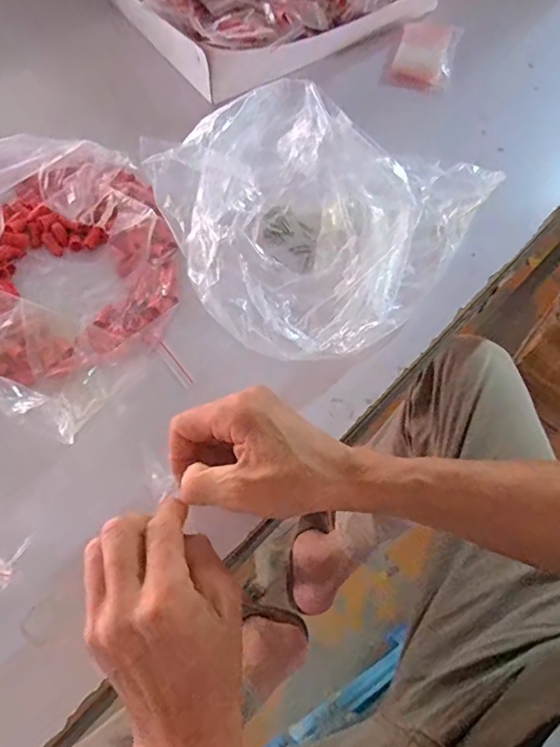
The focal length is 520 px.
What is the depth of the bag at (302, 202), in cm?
43.8
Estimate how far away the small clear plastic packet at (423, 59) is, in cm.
62.0
